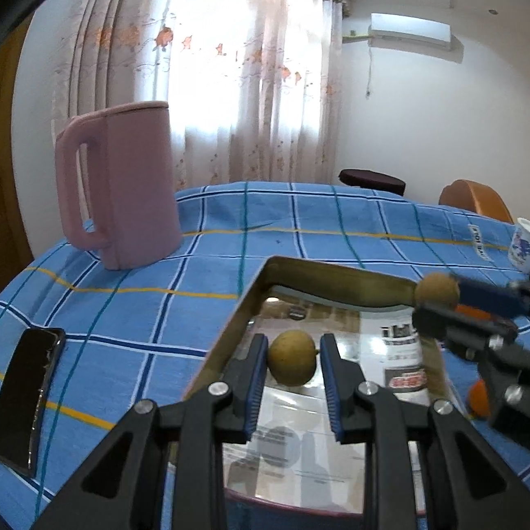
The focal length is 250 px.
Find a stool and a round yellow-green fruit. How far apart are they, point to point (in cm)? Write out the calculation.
Stool: at (352, 177), depth ≈ 194.4 cm
Round yellow-green fruit: at (292, 353), depth ≈ 10.6 cm
Gap across the image ≈ 101.6 cm
Depth gap = 194.4 - 10.6 = 183.8 cm
Straight-line distance = √(gap across the image² + depth gap²) = √(101.6² + 183.8²) = 210.0 cm
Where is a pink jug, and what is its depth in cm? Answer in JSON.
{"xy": [134, 213], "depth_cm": 25.7}
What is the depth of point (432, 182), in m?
2.12
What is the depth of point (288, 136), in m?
1.60
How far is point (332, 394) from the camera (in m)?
0.08
